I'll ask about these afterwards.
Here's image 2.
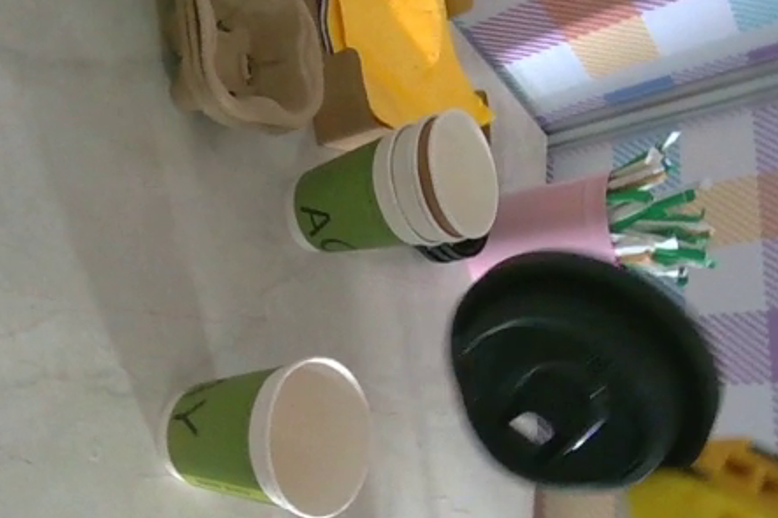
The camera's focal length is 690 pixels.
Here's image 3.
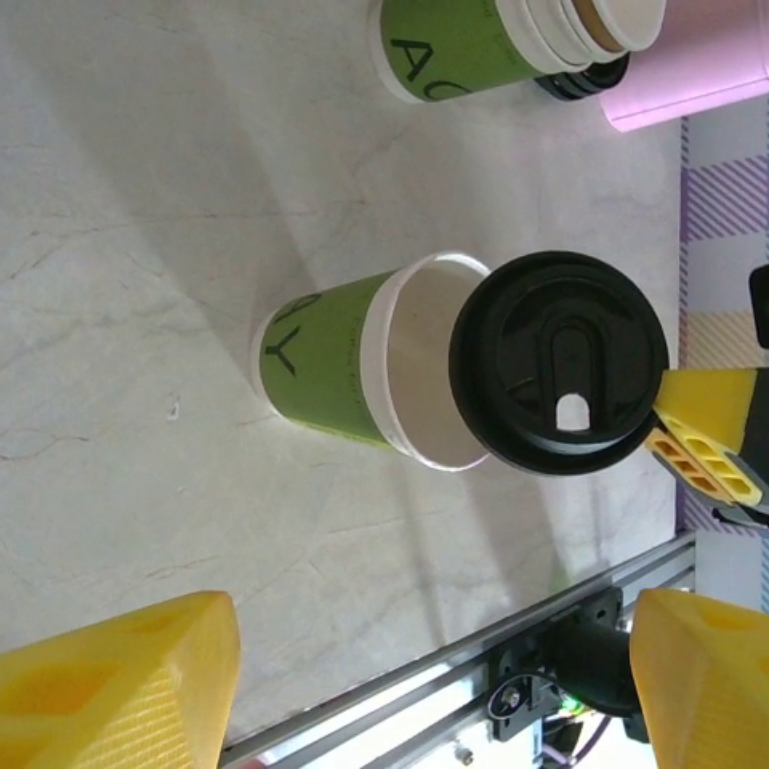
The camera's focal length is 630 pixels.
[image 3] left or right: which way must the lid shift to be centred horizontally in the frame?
Left
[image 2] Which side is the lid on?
Right
